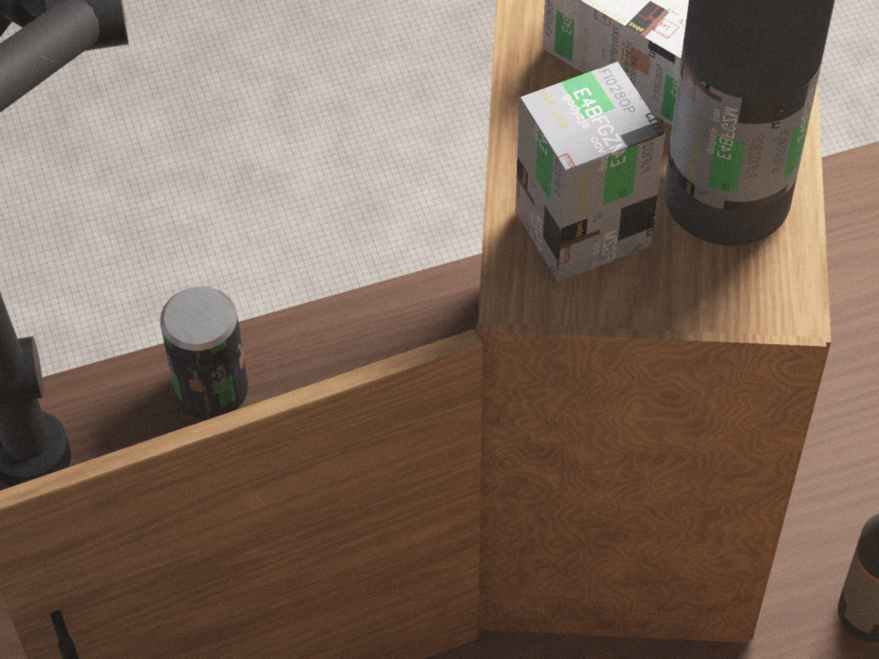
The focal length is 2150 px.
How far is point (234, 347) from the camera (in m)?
1.85
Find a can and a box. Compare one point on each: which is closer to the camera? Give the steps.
Can: at (204, 352), depth ≈ 182.1 cm
Box: at (587, 171), depth ≈ 135.3 cm
Comparison: 135.3 < 182.1
Closer: box
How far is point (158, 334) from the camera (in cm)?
285.3
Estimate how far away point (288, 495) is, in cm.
147.9
